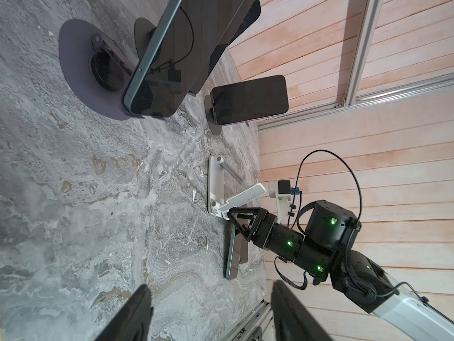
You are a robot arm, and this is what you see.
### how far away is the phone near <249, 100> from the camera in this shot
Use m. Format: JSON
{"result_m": 0.383}

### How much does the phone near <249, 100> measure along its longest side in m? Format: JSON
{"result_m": 0.146}

